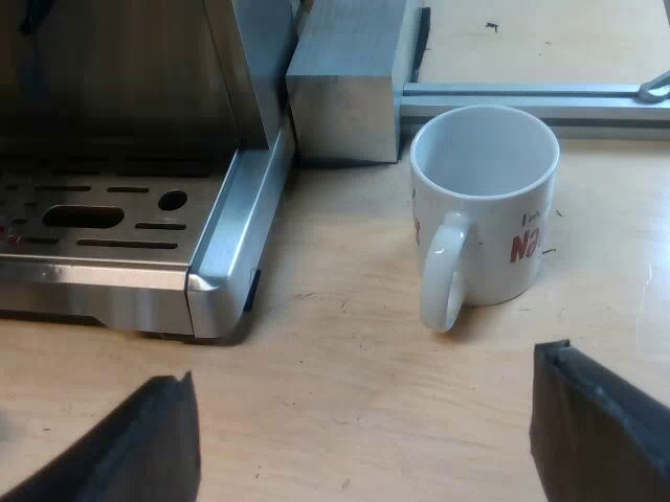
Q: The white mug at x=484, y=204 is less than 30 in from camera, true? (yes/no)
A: yes
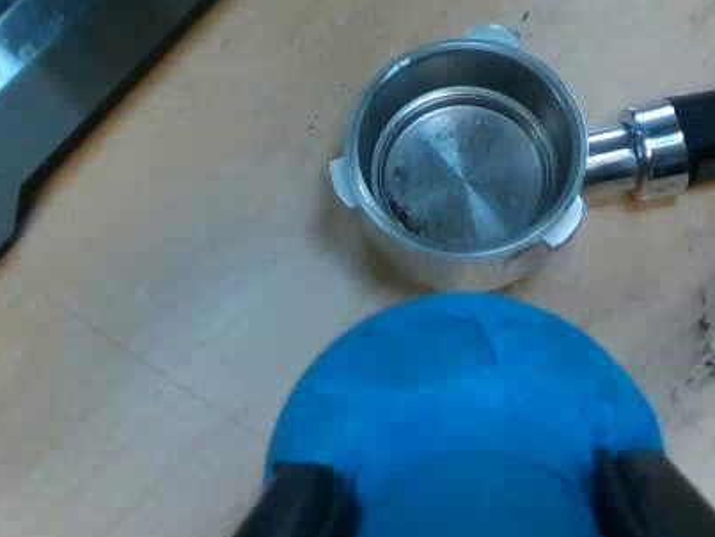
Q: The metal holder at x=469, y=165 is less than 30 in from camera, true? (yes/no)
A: yes
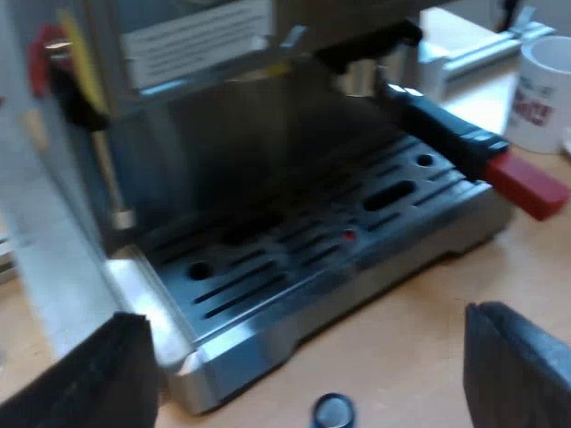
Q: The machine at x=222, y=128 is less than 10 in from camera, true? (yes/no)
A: no
